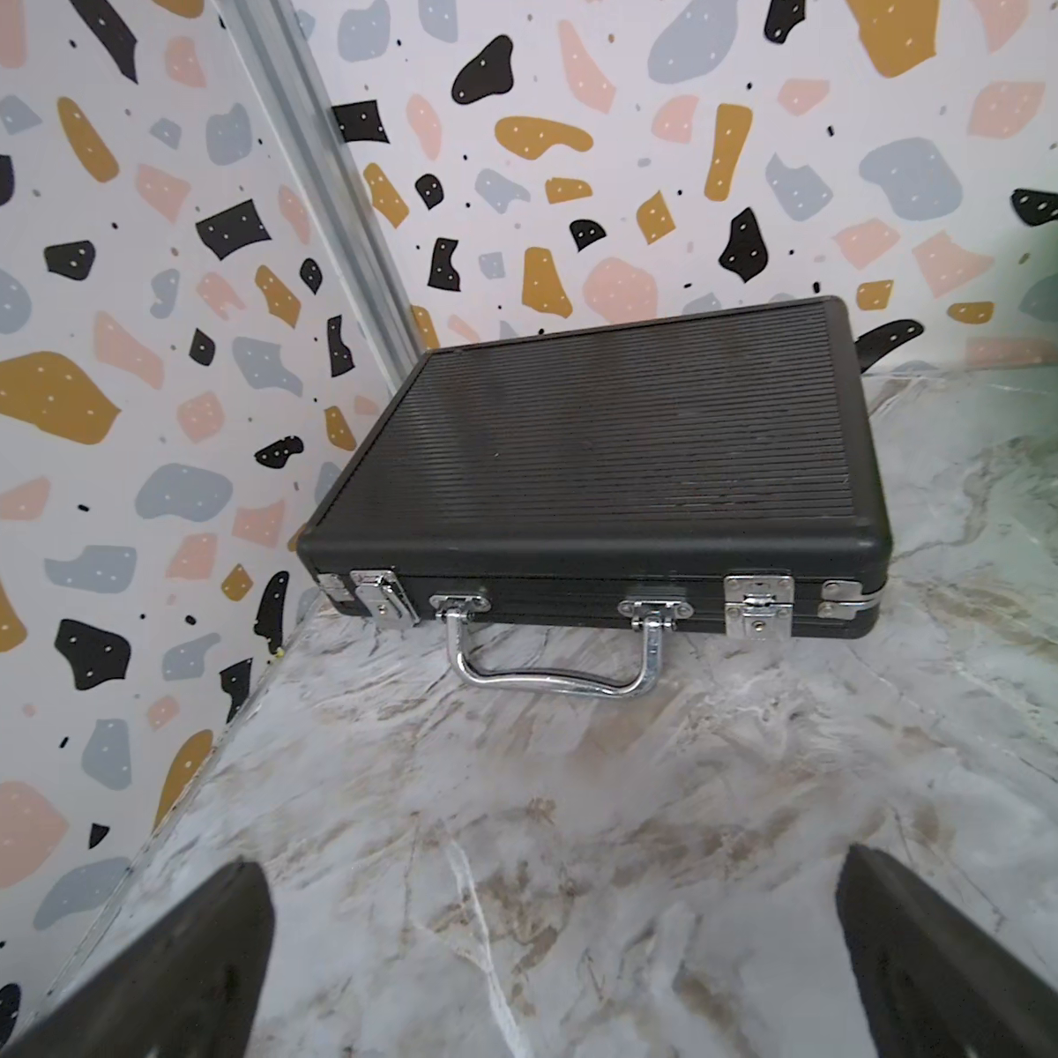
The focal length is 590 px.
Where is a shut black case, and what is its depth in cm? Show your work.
Position in the image: (619, 442)
Edges: (299, 557), (879, 473)
Size in pixels = sqrt((879 - 299)^2 + (557 - 473)^2) = 586 px
Physical size: about 28.9 cm
Distance = focal length * physical size / size in pixels = 590 * 28.9 / 586 = 29.1 cm
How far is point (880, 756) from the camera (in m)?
0.238
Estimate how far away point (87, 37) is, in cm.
32.0
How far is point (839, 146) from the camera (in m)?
0.342
